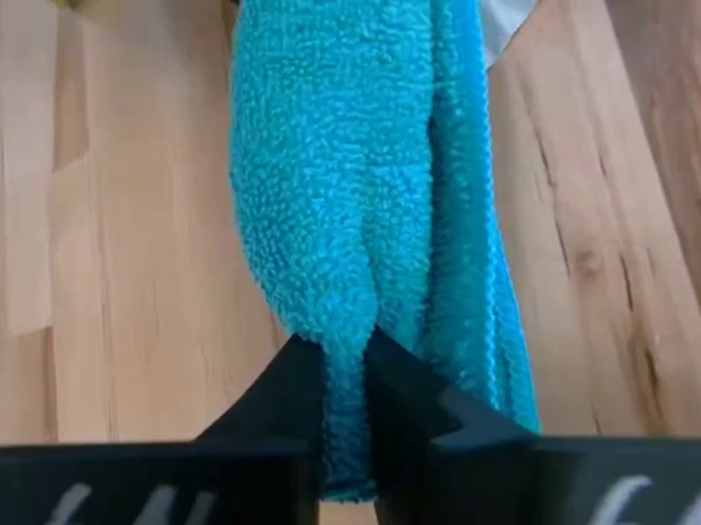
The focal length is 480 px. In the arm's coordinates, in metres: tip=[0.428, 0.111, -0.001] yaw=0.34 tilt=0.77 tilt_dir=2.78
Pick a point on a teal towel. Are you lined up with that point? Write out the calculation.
Teal towel: pixel (362, 184)
Going straight down, the gripper lands at: (354, 343)
Gap right in the image ≈ 0.010 m
Gap up in the image ≈ 0.036 m
Image right, in the arm's axes = (cos(yaw), sin(yaw)) = (cos(0.34), sin(0.34)) = (0.943, 0.333)
Image up, in the arm's axes = (-sin(yaw), cos(yaw)) = (-0.333, 0.943)
Move = gap right × image right + gap up × image up = 0.010 × (0.943, 0.333) + 0.036 × (-0.333, 0.943) = (-0.003, 0.037) m
Goal = tip + move = (0.428, 0.111) + (-0.003, 0.037) = (0.425, 0.148) m
Distance to move = √((-0.003)² + 0.037²) = 0.037 m
Lined up (within 0.02 m)? 0.037 ≥ 0.02, so no
